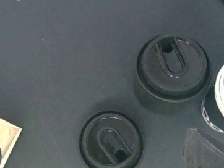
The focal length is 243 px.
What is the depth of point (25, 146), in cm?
36.3
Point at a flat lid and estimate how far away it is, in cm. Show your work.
Pixel: (111, 144)
Edges: (83, 128), (138, 161)
Size in pixels = √((138 − 83)² + (161 − 128)²) = 64 px
Real size ≈ 7.9 cm
Depth = focal length × real size ÷ size in pixels = 243 × 7.9 ÷ 64 = 30.0 cm
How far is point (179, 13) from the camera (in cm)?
40.5
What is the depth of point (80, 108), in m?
0.37
